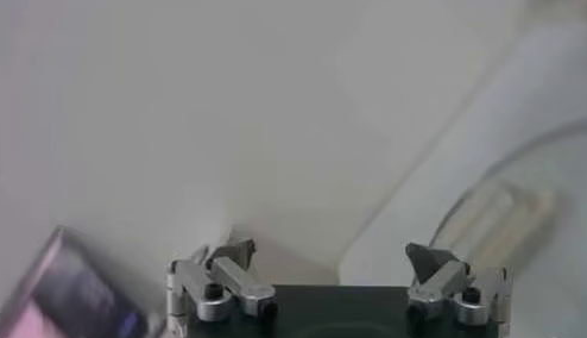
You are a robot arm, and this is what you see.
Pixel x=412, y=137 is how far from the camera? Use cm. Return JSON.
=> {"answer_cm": 64.4}
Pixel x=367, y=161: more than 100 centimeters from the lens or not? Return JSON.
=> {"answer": false}
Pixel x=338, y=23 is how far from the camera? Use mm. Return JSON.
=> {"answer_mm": 617}
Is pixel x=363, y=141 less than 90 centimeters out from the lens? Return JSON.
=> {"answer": true}
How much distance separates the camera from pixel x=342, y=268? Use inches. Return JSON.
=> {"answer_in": 26.6}
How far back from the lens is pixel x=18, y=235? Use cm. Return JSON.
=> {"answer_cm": 78.0}
